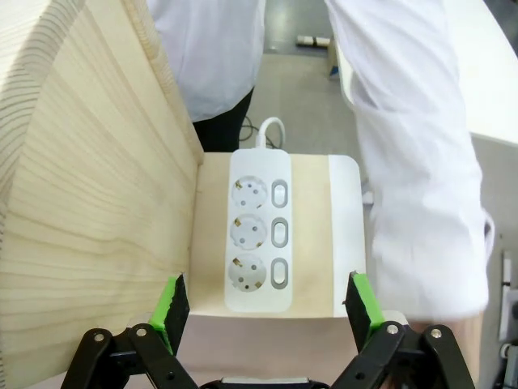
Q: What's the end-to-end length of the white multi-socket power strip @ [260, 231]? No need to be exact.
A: Around 174mm.
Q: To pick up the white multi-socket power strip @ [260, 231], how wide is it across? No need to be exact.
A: Around 67mm.
